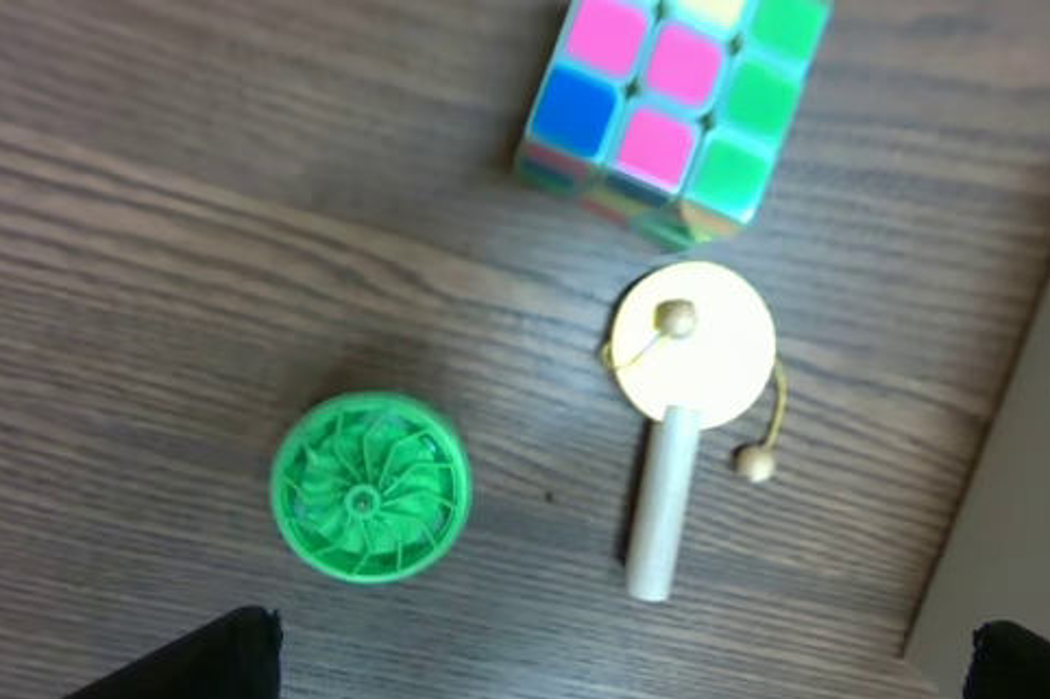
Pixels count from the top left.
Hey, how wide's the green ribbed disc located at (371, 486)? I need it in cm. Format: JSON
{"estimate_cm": 5.1}
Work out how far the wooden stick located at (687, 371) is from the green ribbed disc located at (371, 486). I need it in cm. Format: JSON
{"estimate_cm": 9.4}
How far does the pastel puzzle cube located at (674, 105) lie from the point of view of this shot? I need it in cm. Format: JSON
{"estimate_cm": 15.6}
